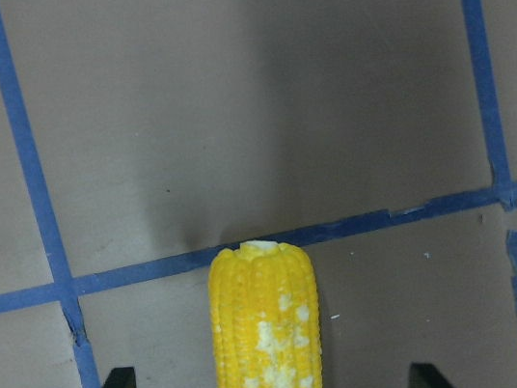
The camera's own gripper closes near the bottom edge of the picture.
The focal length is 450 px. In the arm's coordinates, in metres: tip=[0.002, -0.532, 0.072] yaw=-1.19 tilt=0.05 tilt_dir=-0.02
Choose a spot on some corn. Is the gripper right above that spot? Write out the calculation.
Corn: pixel (264, 315)
Going straight down, the gripper lands at: (262, 346)
Offset right in the picture ≈ 0.001 m
Offset up in the picture ≈ 0.014 m
Picture right, in the arm's axes = (cos(yaw), sin(yaw)) = (cos(-1.19), sin(-1.19)) = (0.372, -0.928)
Picture up, in the arm's axes = (-sin(yaw), cos(yaw)) = (0.928, 0.372)
Move = offset right * picture right + offset up * picture up = 0.001 * (0.372, -0.928) + 0.014 * (0.928, 0.372) = (0.013, 0.004) m
Target = tip + move = (0.002, -0.532) + (0.013, 0.004) = (0.015, -0.528) m
Length of the move = sqrt(0.013^2 + 0.004^2) = 0.014 m
Lined up (within 0.02 m)? 0.014 < 0.02, so yes
